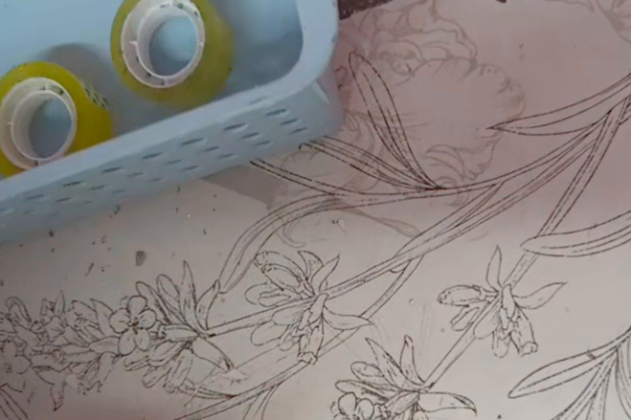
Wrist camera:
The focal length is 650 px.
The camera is 0.255 m above the table.
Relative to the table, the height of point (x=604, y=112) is 0.000 m.
